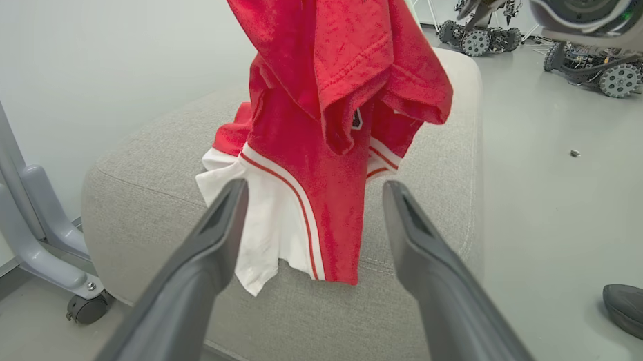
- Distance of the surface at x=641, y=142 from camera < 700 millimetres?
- no
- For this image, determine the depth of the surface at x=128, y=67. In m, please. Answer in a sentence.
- The surface at x=128, y=67 has a depth from the camera of 0.762 metres.
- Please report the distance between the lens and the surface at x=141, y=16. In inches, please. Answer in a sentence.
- From where the picture was taken, the surface at x=141, y=16 is about 30.1 inches away.
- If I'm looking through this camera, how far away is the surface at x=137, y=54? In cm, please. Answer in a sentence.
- Seen from the camera, the surface at x=137, y=54 lies at a depth of 77.5 centimetres.
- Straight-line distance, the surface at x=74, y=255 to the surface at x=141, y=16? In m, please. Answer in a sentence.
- The distance from the surface at x=74, y=255 to the surface at x=141, y=16 is 0.556 metres.
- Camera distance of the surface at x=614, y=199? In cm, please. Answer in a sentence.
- From the viewpoint of this photo, the surface at x=614, y=199 is 109.9 centimetres away.
